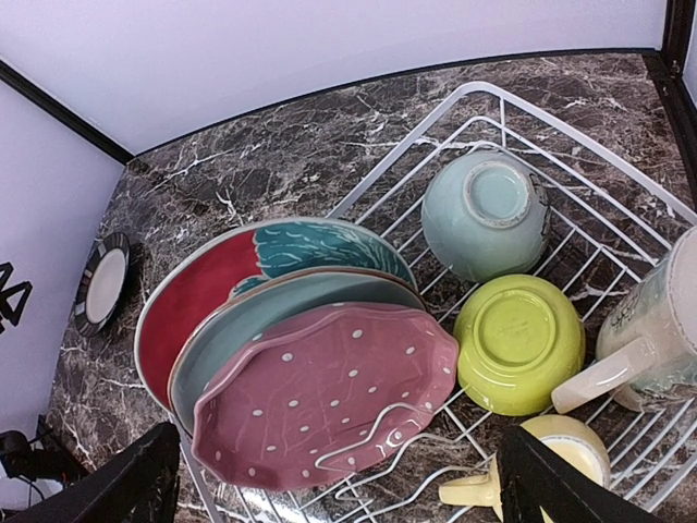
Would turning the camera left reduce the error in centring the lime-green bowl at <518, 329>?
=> no
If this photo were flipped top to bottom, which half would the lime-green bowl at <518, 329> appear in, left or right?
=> right
